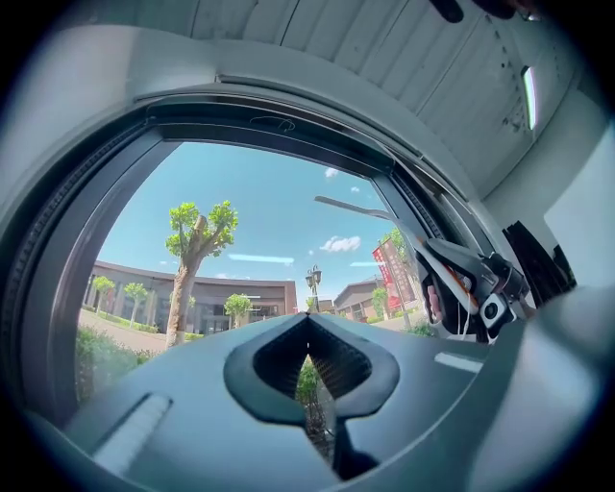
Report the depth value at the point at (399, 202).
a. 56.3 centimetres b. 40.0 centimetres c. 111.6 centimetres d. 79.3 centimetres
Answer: b
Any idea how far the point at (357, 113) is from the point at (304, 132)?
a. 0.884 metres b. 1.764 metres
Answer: a
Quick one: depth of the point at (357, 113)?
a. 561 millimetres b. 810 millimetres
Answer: b
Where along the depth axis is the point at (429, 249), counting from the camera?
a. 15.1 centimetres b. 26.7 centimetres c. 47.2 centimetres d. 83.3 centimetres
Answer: a
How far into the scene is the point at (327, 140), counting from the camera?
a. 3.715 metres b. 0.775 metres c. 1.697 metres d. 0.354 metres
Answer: d
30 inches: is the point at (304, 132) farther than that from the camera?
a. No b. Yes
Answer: a
